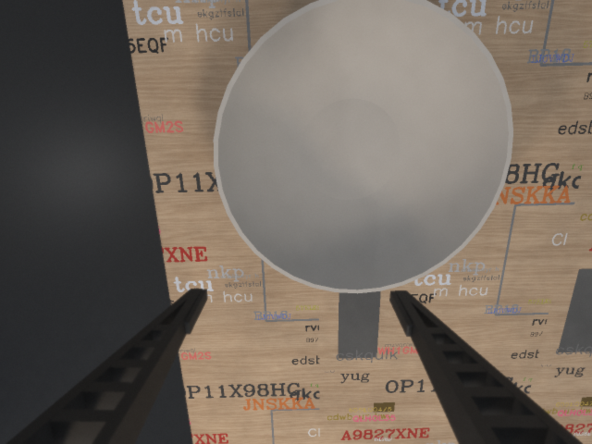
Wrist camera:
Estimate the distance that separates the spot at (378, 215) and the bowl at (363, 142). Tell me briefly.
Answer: The spot at (378, 215) and the bowl at (363, 142) are 0.060 metres apart.
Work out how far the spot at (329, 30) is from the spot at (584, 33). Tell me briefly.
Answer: The estimated distance from the spot at (584, 33) to the spot at (329, 30) is 0.188 metres.
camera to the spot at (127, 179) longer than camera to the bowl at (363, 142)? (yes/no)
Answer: yes
